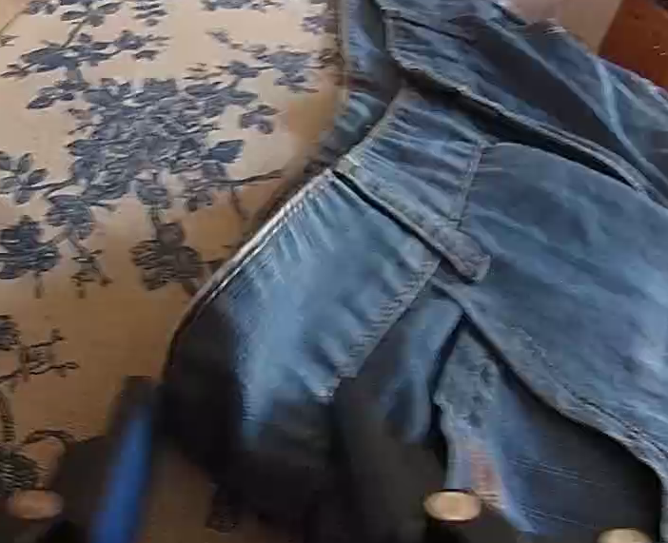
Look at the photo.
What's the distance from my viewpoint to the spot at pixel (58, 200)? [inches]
About 6.1 in.
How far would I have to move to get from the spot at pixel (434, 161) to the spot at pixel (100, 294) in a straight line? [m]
About 0.129 m.
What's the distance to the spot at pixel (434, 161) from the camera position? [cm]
About 21.3 cm.
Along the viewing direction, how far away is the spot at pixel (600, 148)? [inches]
About 10.5 in.
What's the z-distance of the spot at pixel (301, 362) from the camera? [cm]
About 13.0 cm.
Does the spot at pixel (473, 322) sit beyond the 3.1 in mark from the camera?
Yes.
